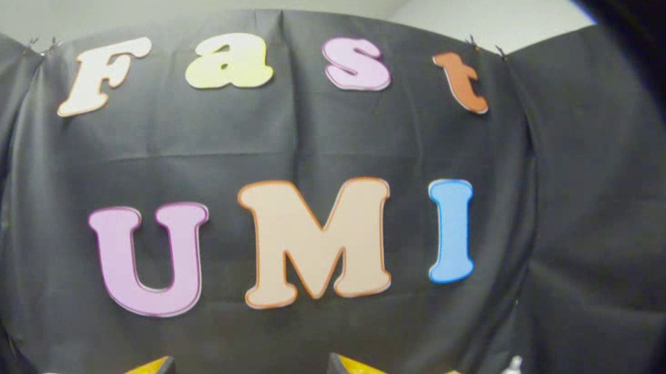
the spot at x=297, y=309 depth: 24 in.
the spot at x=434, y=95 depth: 34 in.
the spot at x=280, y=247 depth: 24 in.
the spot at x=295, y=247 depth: 25 in.
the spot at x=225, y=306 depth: 22 in.
